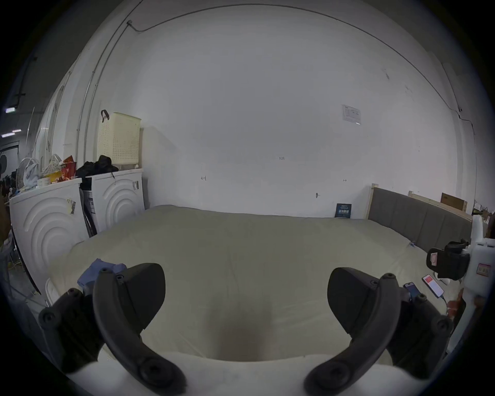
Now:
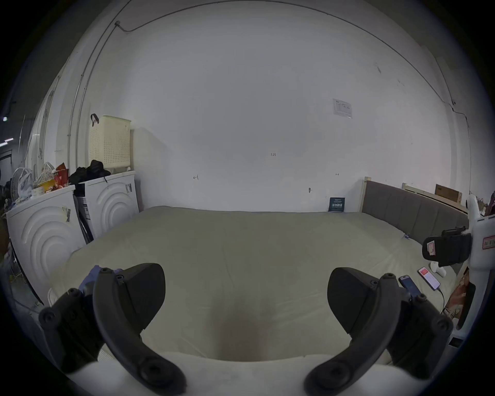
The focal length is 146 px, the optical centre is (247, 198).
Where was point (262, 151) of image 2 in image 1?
[270, 155]
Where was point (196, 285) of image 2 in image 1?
[198, 285]
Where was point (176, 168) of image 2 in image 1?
[184, 168]
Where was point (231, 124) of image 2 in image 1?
[240, 127]
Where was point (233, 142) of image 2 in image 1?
[242, 145]
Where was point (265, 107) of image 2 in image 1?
[275, 111]
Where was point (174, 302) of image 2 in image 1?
[175, 300]
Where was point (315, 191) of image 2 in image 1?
[322, 196]
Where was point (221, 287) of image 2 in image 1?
[223, 288]
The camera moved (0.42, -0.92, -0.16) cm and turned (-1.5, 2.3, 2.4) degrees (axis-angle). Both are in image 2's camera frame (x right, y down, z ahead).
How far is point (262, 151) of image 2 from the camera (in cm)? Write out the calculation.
Same point in image 1: (270, 155)
Lens distortion: small
With the camera's turn undone = (270, 155) rotated by (1.5, -2.3, -2.4) degrees = (262, 150)
Disparity in y = 150 - 151 = -1 px, too small to triangulate
Depth: about 113.0 cm
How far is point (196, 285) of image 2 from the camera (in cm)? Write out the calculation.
Same point in image 1: (198, 285)
Lens distortion: too large to triangulate
Depth: about 41.2 cm
